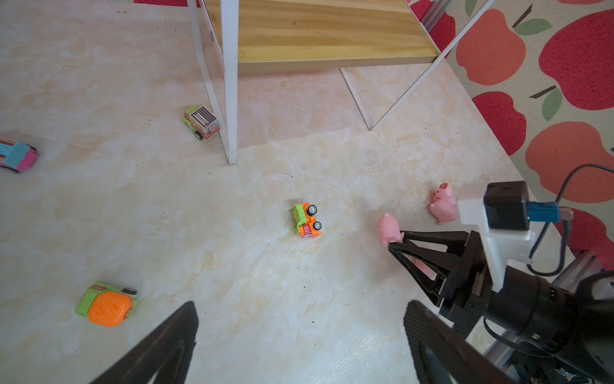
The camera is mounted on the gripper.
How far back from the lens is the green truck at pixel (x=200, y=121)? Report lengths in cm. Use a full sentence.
From where the picture was taken, the green truck at pixel (x=200, y=121) is about 29.2 cm away.
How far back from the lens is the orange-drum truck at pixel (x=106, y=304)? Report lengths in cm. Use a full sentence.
From where the picture was taken, the orange-drum truck at pixel (x=106, y=304) is about 19.9 cm away.
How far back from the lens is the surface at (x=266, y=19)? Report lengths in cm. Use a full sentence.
From where the picture was taken, the surface at (x=266, y=19) is about 21.2 cm away.
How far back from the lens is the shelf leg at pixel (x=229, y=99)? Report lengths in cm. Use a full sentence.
From where the picture was taken, the shelf leg at pixel (x=229, y=99) is about 21.1 cm away.
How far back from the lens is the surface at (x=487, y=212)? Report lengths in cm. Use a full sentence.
From where the picture was taken, the surface at (x=487, y=212) is about 18.1 cm away.
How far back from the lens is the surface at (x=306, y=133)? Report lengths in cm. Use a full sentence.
From where the picture was taken, the surface at (x=306, y=133) is about 38.5 cm away.
